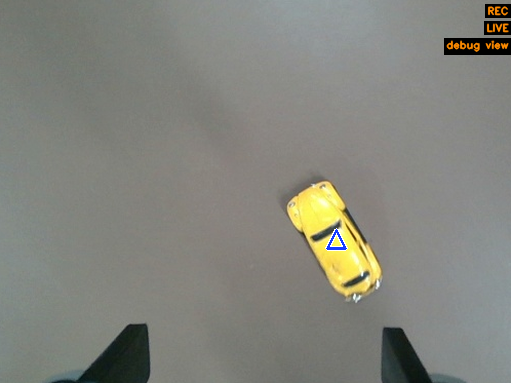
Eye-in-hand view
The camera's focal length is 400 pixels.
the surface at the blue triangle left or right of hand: Right
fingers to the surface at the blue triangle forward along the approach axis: 16.2 centimetres
